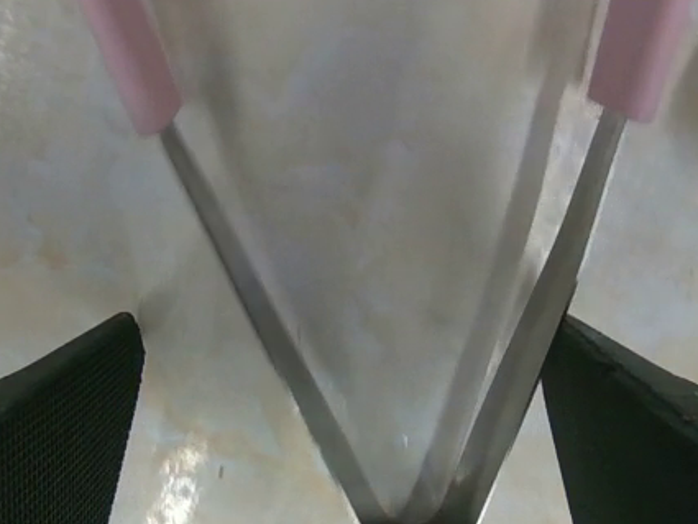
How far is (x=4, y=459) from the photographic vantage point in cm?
8.7

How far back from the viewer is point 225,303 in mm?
153

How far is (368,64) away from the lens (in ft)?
0.446

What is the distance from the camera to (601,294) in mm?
156

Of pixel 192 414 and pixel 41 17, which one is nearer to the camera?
pixel 41 17

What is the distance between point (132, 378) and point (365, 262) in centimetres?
5.3

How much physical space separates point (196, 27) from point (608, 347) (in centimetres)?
9.5

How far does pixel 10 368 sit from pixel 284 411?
6.2cm

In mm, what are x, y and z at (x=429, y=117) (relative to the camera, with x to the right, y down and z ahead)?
(16, -29, 140)

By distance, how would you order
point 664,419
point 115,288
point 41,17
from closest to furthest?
point 664,419 < point 41,17 < point 115,288

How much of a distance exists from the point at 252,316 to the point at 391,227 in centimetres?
3.6

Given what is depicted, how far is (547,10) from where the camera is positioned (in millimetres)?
134

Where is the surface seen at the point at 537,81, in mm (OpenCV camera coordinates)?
(37, -35, 138)

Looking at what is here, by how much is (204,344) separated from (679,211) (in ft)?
0.346

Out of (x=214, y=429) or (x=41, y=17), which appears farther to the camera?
(x=214, y=429)

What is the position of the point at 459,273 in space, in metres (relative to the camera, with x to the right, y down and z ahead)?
(0.023, 0.002, 0.152)

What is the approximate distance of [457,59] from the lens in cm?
13.6

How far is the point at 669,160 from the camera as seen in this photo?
0.145 m

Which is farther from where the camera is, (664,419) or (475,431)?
(475,431)

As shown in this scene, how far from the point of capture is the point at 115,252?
147mm

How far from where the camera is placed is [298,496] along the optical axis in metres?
0.172

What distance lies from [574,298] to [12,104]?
123 millimetres

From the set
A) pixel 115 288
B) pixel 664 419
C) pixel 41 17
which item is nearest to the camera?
pixel 664 419
